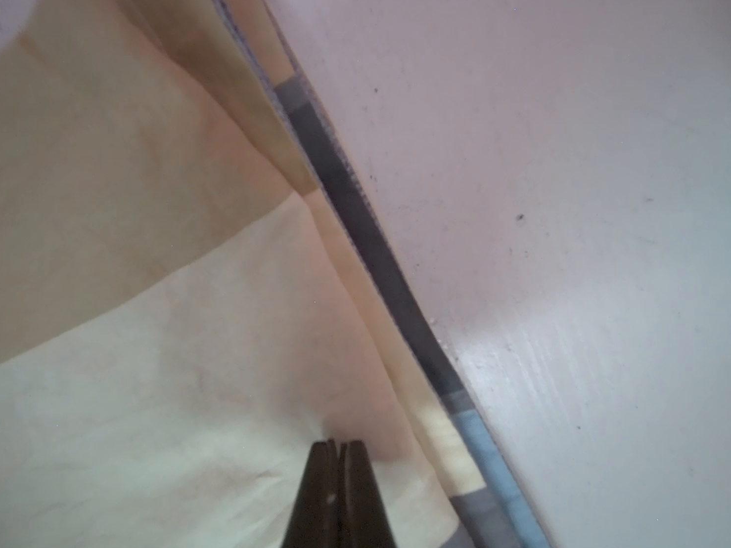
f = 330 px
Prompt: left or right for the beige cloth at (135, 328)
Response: Left

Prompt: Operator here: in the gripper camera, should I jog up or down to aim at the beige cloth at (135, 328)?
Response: Up

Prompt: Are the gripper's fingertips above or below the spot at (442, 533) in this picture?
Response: Above

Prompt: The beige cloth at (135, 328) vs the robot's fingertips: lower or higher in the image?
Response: Higher

